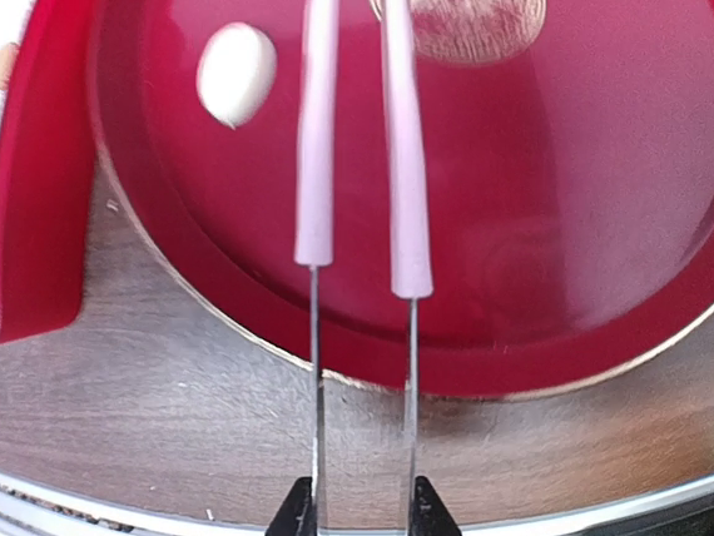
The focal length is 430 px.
camera range to point (452, 413) ... 15.3 cm
range point (13, 137) to point (624, 418) ... 26.5 cm
nearest to cam (point (530, 103)|point (122, 517)) ... point (530, 103)
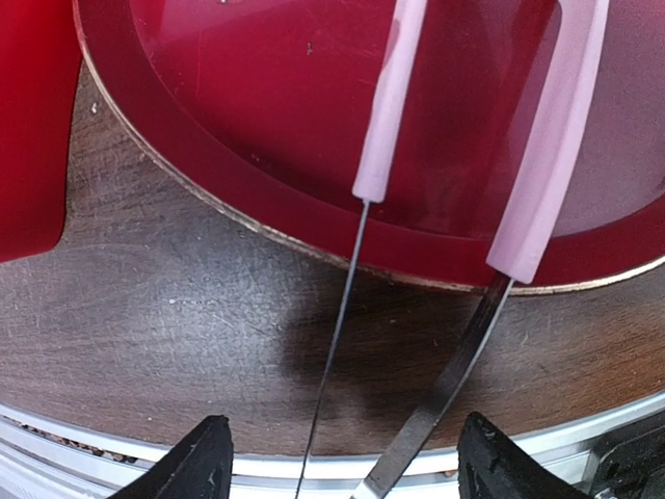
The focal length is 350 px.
camera range to point (487, 96) ... 9.5 cm
range point (471, 51) to point (576, 435) ... 15.5 cm
nearest to cam (point (576, 435)|point (594, 101)) ... point (594, 101)
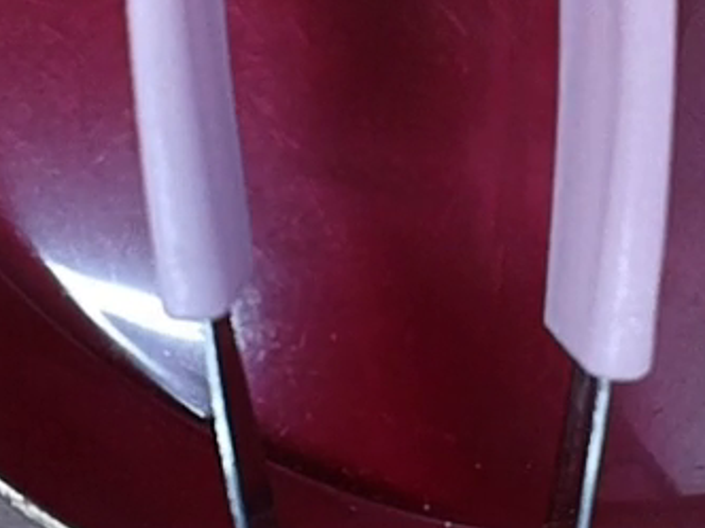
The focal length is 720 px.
camera range to point (410, 37) ... 8.7 cm
range point (684, 380) to point (319, 348) ... 5.2 cm
